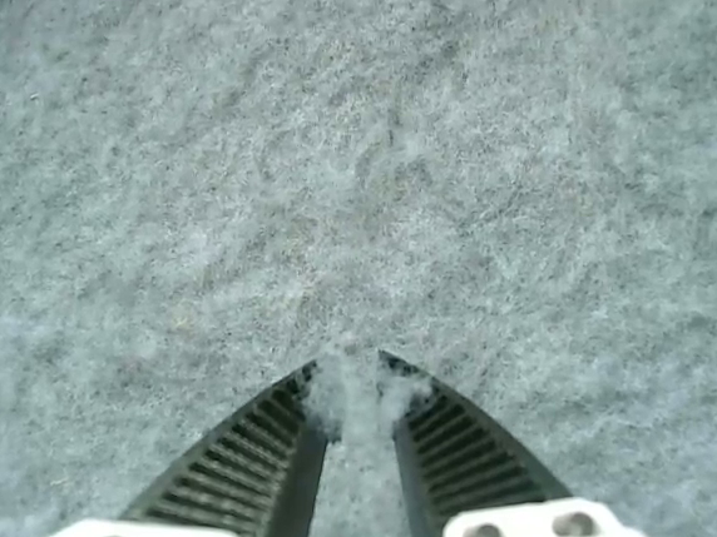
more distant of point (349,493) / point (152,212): Point (152,212)
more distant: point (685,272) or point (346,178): Point (346,178)
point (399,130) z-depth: 17 cm
